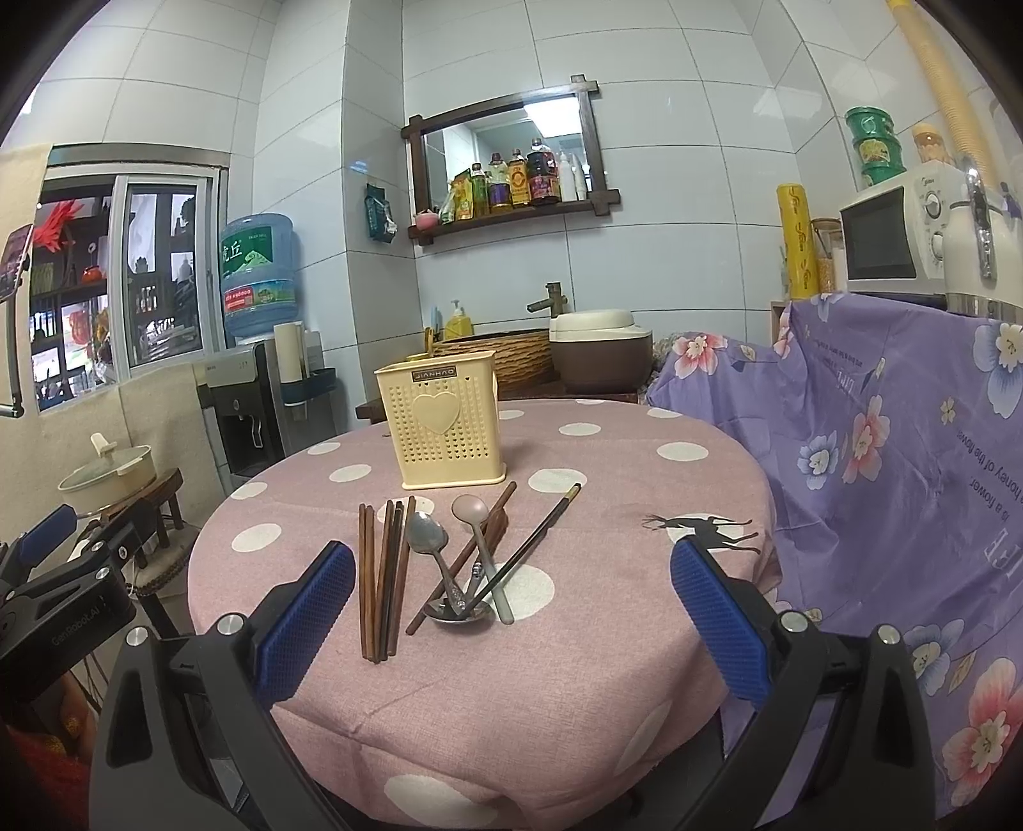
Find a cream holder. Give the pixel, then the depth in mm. [443, 425], 456mm
